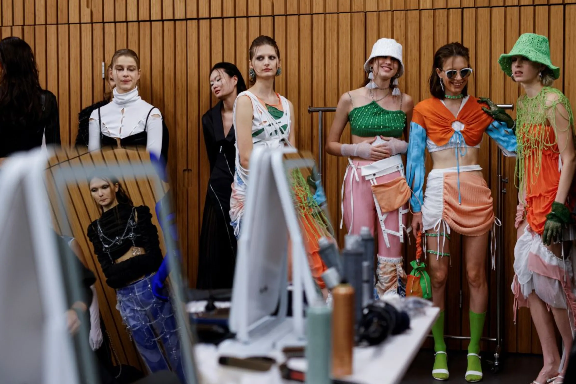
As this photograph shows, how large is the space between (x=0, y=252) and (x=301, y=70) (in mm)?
3899

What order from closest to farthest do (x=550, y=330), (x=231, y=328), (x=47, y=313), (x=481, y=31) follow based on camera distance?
(x=47, y=313), (x=231, y=328), (x=550, y=330), (x=481, y=31)

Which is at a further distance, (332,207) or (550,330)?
(332,207)

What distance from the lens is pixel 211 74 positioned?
4638mm

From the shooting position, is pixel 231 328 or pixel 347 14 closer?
pixel 231 328

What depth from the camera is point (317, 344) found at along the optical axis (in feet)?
4.80

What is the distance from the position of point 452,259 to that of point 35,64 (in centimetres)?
294

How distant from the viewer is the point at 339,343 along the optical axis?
161cm

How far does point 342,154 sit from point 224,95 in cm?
102

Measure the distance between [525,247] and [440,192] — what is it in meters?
0.55

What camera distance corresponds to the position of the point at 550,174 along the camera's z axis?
3.67m

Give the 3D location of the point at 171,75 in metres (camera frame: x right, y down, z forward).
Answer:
(-0.87, -0.87, 5.09)

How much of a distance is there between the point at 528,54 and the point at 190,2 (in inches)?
99.3

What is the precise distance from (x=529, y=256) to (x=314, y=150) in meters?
1.74

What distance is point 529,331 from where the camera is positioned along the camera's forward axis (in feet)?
15.0

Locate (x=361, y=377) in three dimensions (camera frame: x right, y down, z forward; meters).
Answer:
(0.17, 0.43, 1.59)

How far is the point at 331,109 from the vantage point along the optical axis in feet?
14.5

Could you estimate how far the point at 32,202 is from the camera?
3.83 ft

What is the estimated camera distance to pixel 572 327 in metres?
3.73

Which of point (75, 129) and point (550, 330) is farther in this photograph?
point (75, 129)

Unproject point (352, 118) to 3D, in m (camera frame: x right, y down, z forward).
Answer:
(0.38, -0.44, 4.05)

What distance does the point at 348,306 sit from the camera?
1641 mm

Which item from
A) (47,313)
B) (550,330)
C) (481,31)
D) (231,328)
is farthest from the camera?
(481,31)
